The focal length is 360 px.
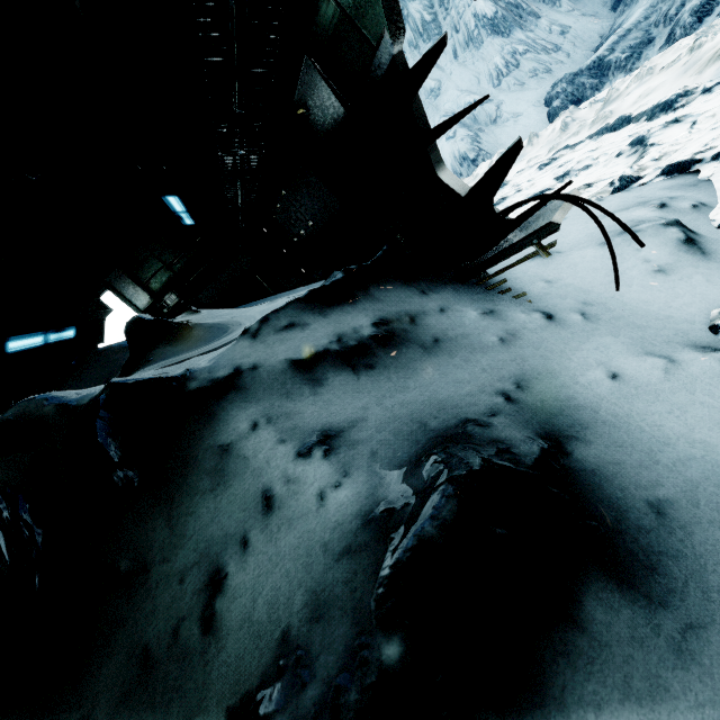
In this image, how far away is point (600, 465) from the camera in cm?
132

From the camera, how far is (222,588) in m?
1.07

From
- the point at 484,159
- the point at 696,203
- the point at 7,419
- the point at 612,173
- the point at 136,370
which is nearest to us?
the point at 7,419

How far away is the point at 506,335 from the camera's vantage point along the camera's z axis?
2.02m

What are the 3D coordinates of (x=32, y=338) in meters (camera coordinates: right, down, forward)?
(-3.39, -0.23, 3.72)

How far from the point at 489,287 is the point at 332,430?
1.65 metres

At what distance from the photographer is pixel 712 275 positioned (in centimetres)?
235

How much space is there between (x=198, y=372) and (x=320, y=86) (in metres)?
1.74

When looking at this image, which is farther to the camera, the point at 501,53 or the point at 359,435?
the point at 501,53

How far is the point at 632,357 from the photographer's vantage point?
1.84 m

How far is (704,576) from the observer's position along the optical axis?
0.99 meters

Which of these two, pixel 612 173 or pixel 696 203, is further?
pixel 612 173

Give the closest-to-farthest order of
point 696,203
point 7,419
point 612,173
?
1. point 7,419
2. point 696,203
3. point 612,173

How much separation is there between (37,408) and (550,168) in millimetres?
10467

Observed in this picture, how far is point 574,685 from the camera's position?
0.74 metres

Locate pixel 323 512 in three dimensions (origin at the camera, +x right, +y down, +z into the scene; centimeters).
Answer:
(-11, 46, 109)

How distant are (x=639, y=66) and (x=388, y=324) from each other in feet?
60.7

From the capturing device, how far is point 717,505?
120 centimetres

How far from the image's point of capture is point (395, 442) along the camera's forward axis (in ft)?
4.30

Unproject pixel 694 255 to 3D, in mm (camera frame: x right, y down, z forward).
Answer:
(2317, -720, 2492)

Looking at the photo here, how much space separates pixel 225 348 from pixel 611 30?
25.0m

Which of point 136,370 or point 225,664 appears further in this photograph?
point 136,370

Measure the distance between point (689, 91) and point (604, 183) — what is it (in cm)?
382
